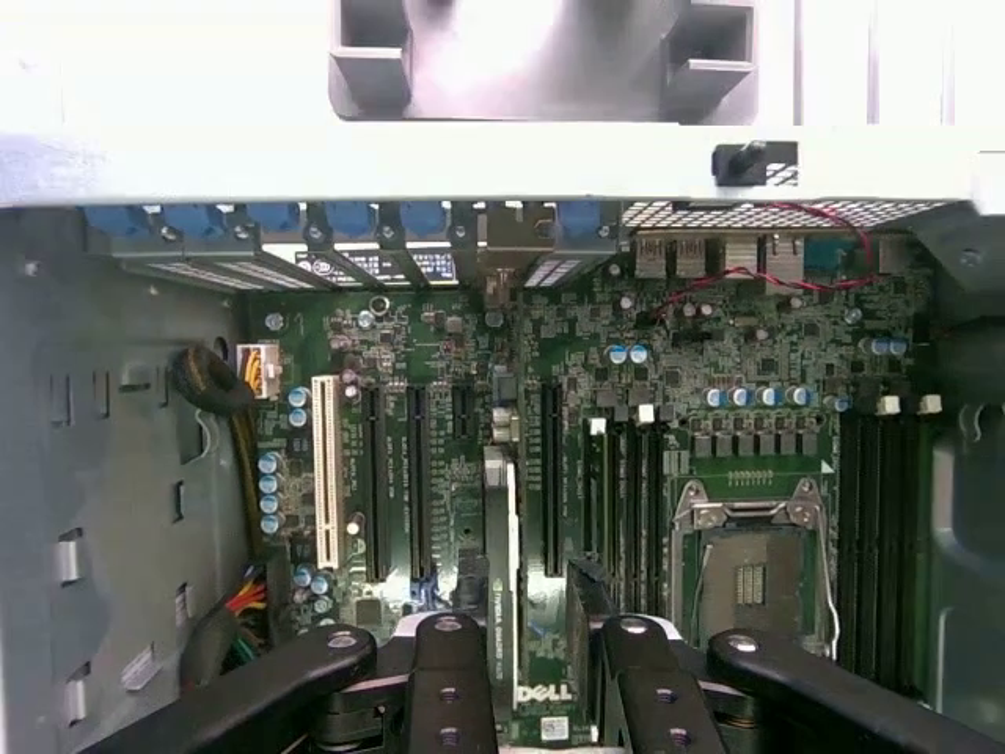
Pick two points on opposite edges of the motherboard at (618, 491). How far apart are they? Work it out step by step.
Actual span ≈ 27.3 cm
Edges: (261, 512), (841, 478)
Span in pixels = sqrt((841 - 261)^2 + (512 - 478)^2) = 581 px
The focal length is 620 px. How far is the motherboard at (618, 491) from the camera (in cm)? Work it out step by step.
Depth = focal length * actual span / span in pixels = 620 * 27.3 / 581 = 29.1 cm
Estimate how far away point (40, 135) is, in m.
0.129
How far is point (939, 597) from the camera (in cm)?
29.6
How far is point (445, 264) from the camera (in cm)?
21.3
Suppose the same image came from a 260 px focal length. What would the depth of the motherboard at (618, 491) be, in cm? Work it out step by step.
Depth = focal length * actual span / span in pixels = 260 * 27.3 / 581 = 12.2 cm
